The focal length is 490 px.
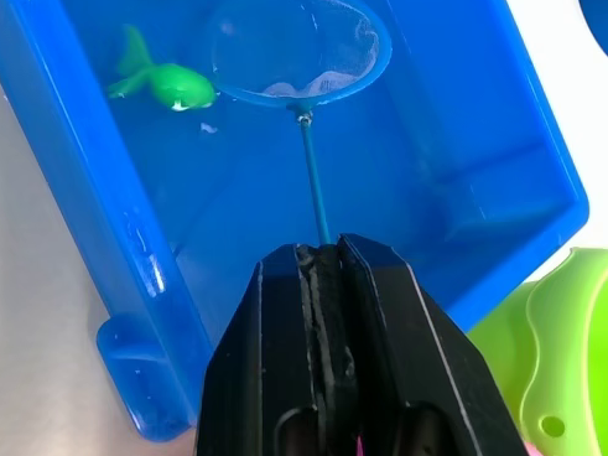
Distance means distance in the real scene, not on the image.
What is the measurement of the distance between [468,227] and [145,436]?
179mm

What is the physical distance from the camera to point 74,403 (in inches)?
5.55

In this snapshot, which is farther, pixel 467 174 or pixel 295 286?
pixel 467 174

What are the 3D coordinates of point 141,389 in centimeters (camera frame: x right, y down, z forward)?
(-4.9, 4.9, 14.4)

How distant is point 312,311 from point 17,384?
4.39 inches

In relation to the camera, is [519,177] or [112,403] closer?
[112,403]

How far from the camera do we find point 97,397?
5.69 inches

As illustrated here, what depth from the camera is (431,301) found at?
0.069 meters

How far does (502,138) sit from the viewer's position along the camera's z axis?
0.228 metres

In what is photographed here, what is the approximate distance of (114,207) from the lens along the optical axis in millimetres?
101

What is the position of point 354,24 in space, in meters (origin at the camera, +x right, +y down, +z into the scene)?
(0.019, -0.075, 0.181)

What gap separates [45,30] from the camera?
100 mm

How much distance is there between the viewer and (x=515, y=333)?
0.624 feet

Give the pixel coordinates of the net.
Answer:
[300, 46]

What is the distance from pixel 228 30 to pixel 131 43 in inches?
1.49

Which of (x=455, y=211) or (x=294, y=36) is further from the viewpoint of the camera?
(x=455, y=211)

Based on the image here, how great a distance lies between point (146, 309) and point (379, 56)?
0.123 m

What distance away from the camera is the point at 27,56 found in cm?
10.2
